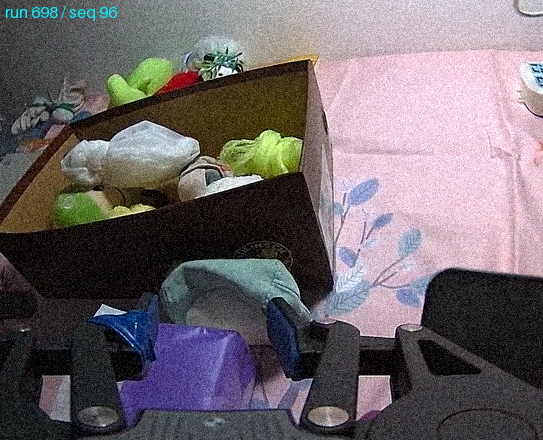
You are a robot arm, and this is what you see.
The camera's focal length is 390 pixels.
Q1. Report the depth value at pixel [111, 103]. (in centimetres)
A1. 64.2 cm

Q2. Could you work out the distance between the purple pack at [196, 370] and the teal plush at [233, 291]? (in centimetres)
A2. 5.8 cm

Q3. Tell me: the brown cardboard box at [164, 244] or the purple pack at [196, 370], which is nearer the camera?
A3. the purple pack

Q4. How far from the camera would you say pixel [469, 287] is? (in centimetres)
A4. 14.4 cm

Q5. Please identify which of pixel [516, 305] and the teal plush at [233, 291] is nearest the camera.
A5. pixel [516, 305]

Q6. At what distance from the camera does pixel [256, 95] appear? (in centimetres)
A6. 41.9 cm

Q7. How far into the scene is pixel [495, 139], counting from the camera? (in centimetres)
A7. 37.5 cm

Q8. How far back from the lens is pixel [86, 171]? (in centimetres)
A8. 37.4 cm

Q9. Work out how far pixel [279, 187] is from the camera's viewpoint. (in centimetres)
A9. 24.3 cm

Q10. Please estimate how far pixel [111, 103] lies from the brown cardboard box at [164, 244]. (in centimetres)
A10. 47.7 cm

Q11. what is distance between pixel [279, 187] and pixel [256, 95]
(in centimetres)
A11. 21.2 cm

